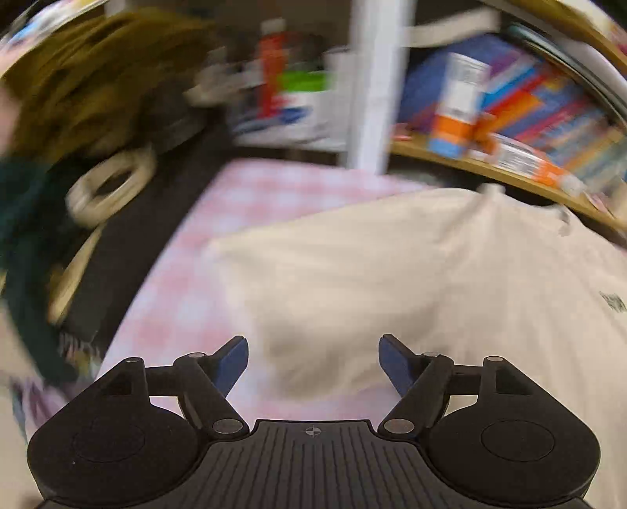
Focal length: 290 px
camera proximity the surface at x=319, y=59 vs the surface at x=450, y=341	The surface at x=450, y=341
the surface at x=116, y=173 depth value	23.3 cm
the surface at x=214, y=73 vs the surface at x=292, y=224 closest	The surface at x=292, y=224
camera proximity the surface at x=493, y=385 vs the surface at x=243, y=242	The surface at x=493, y=385
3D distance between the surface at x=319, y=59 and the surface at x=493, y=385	51.3 cm
